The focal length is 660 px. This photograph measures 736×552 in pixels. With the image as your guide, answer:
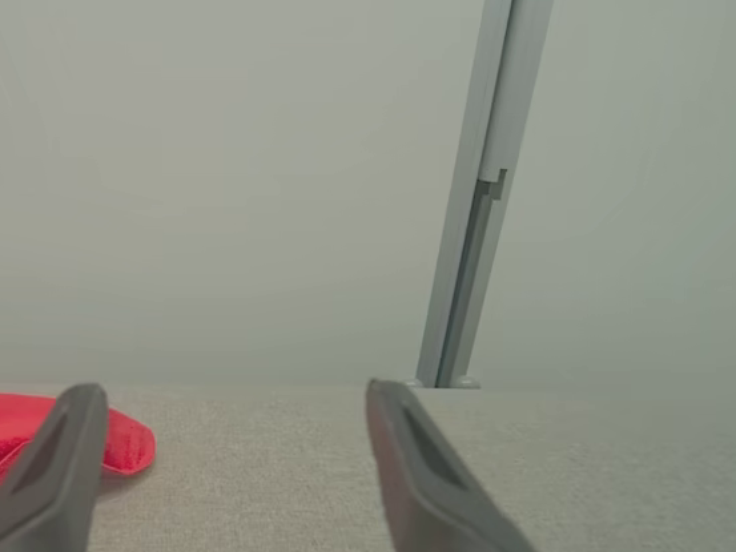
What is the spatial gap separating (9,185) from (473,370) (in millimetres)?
587

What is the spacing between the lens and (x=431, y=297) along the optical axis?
2.644 feet

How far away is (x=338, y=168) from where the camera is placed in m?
0.724

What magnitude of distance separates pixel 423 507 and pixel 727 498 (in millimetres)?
399

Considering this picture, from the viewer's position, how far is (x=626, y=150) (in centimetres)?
80.9

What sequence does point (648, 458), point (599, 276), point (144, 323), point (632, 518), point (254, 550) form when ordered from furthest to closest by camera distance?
point (599, 276)
point (144, 323)
point (648, 458)
point (632, 518)
point (254, 550)

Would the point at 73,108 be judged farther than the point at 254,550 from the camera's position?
Yes

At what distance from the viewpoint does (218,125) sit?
673 millimetres

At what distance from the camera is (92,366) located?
0.707 meters

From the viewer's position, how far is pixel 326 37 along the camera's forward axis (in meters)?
0.679

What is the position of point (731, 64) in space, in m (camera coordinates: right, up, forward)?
(0.390, 0.229, 0.802)

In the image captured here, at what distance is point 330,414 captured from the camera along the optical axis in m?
0.452

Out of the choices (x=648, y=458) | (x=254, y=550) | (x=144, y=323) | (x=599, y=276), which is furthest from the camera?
(x=599, y=276)

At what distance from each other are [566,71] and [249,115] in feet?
1.131

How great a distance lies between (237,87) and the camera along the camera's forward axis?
667 mm

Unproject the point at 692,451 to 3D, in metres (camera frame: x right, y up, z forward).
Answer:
(0.210, -0.116, 0.468)

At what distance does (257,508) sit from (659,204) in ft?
2.202

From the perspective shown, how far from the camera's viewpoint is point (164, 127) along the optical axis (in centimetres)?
65.7

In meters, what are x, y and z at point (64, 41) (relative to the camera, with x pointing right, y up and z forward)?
(-0.289, 0.227, 0.604)

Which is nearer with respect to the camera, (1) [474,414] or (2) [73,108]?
(1) [474,414]

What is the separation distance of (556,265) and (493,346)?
0.404ft

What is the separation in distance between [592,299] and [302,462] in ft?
1.900

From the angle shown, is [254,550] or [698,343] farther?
[698,343]
